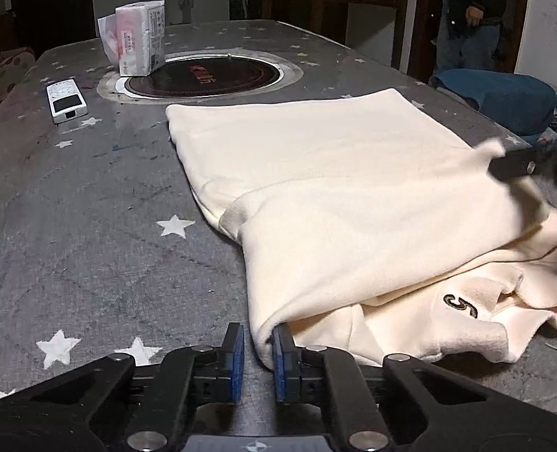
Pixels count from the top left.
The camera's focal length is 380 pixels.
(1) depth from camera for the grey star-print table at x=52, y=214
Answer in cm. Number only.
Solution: 24.7
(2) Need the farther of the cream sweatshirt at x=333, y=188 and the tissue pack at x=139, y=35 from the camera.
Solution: tissue pack
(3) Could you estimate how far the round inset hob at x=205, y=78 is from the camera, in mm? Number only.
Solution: 525
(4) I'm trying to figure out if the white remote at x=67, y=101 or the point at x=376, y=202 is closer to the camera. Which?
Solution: point at x=376, y=202
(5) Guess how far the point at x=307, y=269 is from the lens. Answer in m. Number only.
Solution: 0.171
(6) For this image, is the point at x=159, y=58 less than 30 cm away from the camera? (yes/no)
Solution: no
